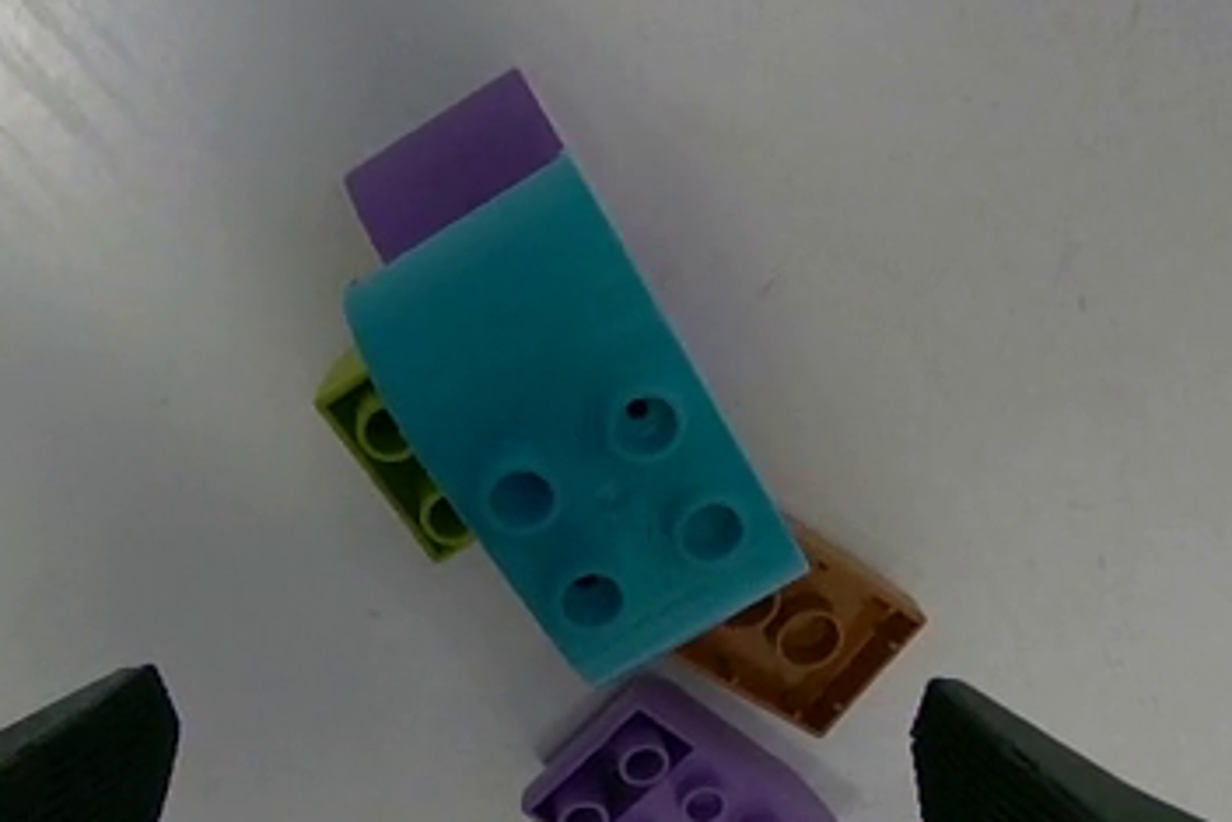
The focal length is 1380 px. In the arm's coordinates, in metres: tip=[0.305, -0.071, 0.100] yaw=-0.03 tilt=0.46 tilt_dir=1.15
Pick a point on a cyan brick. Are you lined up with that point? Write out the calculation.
Cyan brick: at (568, 463)
Where the gripper would land: (521, 638)
Error right in the picture ≈ 0.006 m
Error up in the picture ≈ 0.021 m
Picture right, in the arm's axes = (cos(yaw), sin(yaw)) = (cos(-0.03), sin(-0.03)) = (1.000, -0.030)
Picture up, in the arm's axes = (-sin(yaw), cos(yaw)) = (0.030, 1.000)
Move = error right × picture right + error up × picture up = 0.006 × (1.000, -0.030) + 0.021 × (0.030, 1.000) = (0.007, 0.021) m
Goal = tip + move = (0.305, -0.071) + (0.007, 0.021) = (0.312, -0.050) m
Length of the move = √(0.007² + 0.021²) = 0.022 m
Lined up (within 0.02 m)? 0.022 ≥ 0.02, so no
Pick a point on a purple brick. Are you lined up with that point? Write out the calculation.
Purple brick: at (691, 813)
Where the gripper would land: (521, 638)
Error right in the picture ≈ 0.038 m
Error up in the picture ≈ -0.078 m
Picture right, in the arm's axes = (cos(yaw), sin(yaw)) = (cos(-0.03), sin(-0.03)) = (1.000, -0.030)
Picture up, in the arm's axes = (-sin(yaw), cos(yaw)) = (0.030, 1.000)
Move = error right × picture right + error up × picture up = 0.038 × (1.000, -0.030) + (-0.078) × (0.030, 1.000) = (0.036, -0.079) m
Goal = tip + move = (0.305, -0.071) + (0.036, -0.079) = (0.341, -0.150) m
Length of the move = √(0.036² + (-0.079)²) = 0.087 m
Lined up (within 0.02 m)? 0.087 ≥ 0.02, so no
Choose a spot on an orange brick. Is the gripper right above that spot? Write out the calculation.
Orange brick: at (824, 638)
Where the gripper would land: (521, 638)
Error right in the picture ≈ 0.066 m
Error up in the picture ≈ -0.049 m
Picture right, in the arm's axes = (cos(yaw), sin(yaw)) = (cos(-0.03), sin(-0.03)) = (1.000, -0.030)
Picture up, in the arm's axes = (-sin(yaw), cos(yaw)) = (0.030, 1.000)
Move = error right × picture right + error up × picture up = 0.066 × (1.000, -0.030) + (-0.049) × (0.030, 1.000) = (0.065, -0.051) m
Goal = tip + move = (0.305, -0.071) + (0.065, -0.051) = (0.370, -0.122) m
Length of the move = √(0.065² + (-0.051)²) = 0.083 m
Lined up (within 0.02 m)? 0.083 ≥ 0.02, so no
